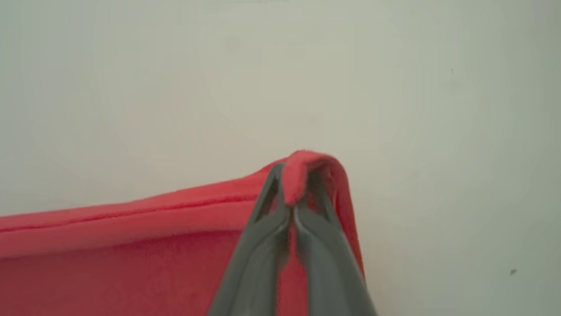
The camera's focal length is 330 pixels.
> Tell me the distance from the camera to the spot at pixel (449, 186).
That's 26.8 centimetres.
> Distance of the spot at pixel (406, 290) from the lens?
The spot at pixel (406, 290) sits about 29.4 centimetres away.
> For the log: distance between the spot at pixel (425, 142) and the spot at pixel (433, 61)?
Straight line: 9.0 centimetres.
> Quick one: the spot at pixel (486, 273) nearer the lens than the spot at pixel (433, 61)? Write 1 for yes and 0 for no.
0
